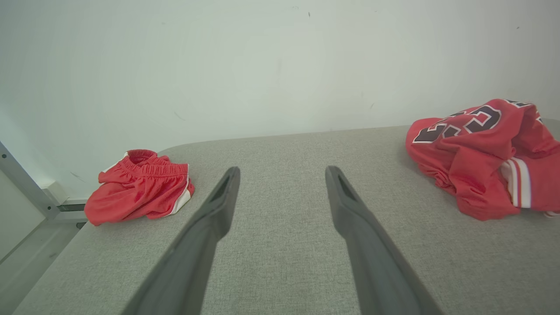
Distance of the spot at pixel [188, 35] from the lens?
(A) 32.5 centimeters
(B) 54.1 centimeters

B

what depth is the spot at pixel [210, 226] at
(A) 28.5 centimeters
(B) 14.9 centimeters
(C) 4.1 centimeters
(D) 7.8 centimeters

D

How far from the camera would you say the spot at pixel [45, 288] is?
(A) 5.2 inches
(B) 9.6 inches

B

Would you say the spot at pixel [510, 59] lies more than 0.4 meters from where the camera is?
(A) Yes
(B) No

A

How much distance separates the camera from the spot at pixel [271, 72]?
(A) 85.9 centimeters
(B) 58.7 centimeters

B

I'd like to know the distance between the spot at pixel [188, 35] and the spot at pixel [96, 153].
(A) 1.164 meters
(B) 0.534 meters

B

